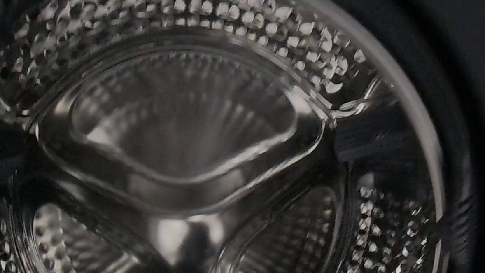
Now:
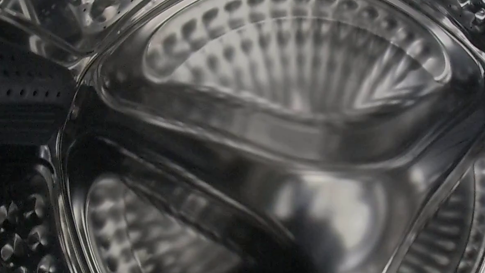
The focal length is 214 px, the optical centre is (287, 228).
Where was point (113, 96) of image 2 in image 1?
[50, 150]
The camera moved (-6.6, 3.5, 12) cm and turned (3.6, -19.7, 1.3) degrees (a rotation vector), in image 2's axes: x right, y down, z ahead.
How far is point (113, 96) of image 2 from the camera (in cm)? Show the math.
In image 1: (50, 150)
Lens distortion: too large to triangulate
Estimated depth ≈ 12.6 cm
